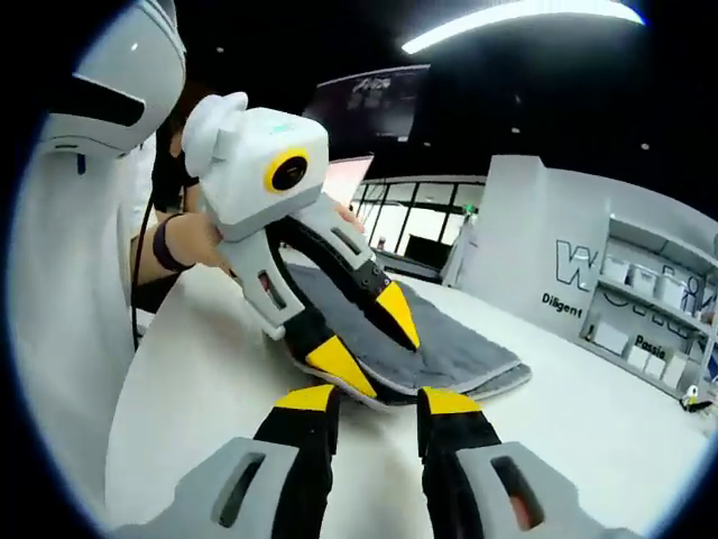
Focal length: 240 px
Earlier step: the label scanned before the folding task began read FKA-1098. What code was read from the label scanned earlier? FKA-1098
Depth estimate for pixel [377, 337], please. Roughly 0.233 m.
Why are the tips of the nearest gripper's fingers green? They aren't green; the tips are yellow.
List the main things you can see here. Grippers, folded grey cloth, white table, person's arm, shelves, ceiling light, screen
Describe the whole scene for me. A folded grey cloth lies on a white table, with a white gripper with yellow-tipped fingers reaching over it and another pair of yellow-tipped fingers in the foreground. Part of a person is visible behind the gripper. The room beyond has a dark ceiling with a bright light, a wall-mounted screen, and white shelves beside a wall with lettering.
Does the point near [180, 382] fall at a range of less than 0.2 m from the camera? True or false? true
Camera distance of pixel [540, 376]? Looks like 0.273 m.
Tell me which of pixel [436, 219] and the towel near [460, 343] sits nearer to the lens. The towel near [460, 343] is nearer.
